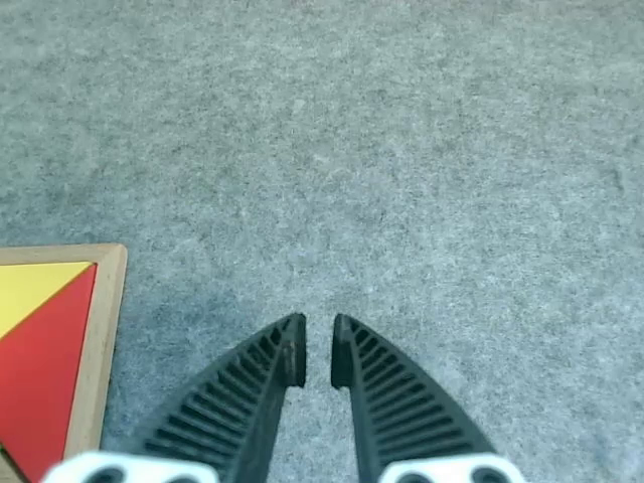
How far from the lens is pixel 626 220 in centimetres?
22.7

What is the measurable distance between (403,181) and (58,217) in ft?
0.57

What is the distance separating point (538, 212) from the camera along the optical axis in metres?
0.23

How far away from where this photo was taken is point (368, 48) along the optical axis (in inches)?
10.91

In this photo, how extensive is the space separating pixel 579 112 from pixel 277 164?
17.1 cm

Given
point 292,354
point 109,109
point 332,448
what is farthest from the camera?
point 109,109

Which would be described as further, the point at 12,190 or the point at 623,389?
the point at 12,190

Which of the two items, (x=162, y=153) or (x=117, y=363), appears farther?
(x=162, y=153)

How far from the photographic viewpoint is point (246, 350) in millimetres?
105

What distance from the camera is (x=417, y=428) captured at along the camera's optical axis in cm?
8.8

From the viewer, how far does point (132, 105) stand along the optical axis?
256mm

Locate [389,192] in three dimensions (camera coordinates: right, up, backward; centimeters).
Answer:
(2.9, 2.5, -23.3)

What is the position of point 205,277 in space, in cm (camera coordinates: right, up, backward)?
(-6.0, -1.7, -21.2)

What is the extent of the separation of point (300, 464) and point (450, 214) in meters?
0.13

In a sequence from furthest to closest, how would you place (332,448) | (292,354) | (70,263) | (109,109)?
(109,109), (70,263), (332,448), (292,354)

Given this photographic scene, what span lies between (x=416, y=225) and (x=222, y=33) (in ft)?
0.56

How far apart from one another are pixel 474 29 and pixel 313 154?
13.7 cm

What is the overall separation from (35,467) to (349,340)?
143 mm

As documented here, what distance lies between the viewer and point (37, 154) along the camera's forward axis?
0.24 m

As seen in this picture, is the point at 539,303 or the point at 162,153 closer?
the point at 539,303

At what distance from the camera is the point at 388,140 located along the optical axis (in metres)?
0.25

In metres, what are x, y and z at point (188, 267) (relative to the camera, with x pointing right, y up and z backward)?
(-0.068, -0.012, -0.214)

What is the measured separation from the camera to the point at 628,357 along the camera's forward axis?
0.20 metres
